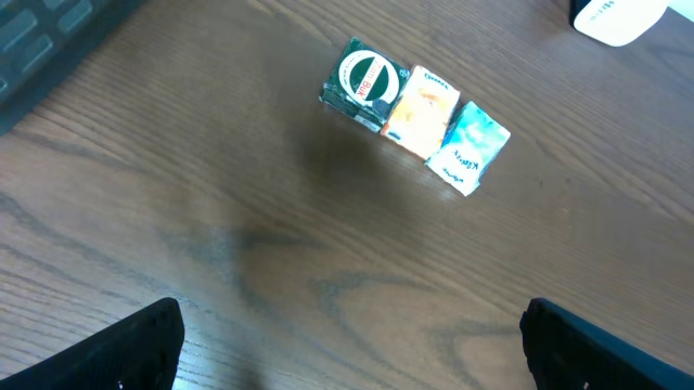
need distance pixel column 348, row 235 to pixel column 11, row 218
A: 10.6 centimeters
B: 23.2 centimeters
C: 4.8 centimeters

B

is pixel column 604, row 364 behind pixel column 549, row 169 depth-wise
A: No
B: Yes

A

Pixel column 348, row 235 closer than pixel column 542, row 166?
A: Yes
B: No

A

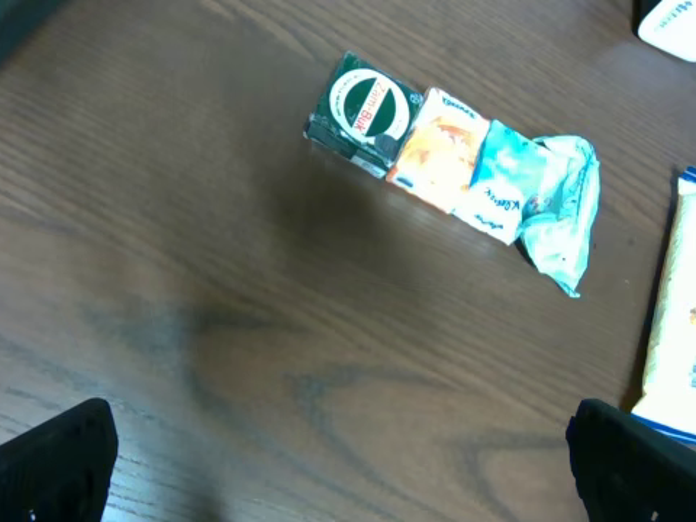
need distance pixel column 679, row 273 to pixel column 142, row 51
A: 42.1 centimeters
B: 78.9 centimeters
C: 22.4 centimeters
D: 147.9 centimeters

A

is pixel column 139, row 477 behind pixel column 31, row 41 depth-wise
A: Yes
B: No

B

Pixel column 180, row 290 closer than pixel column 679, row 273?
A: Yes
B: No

A

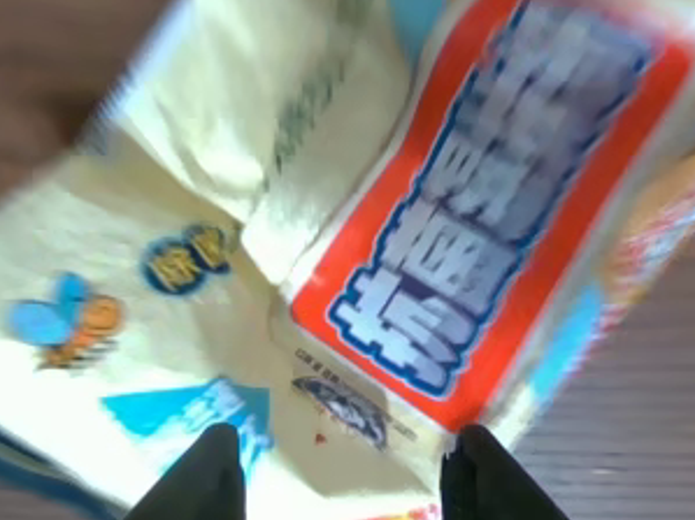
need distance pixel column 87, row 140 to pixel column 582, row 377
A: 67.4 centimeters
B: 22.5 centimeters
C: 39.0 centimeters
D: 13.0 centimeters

D

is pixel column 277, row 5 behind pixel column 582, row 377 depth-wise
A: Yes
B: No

B

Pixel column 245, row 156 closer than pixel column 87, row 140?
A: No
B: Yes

B

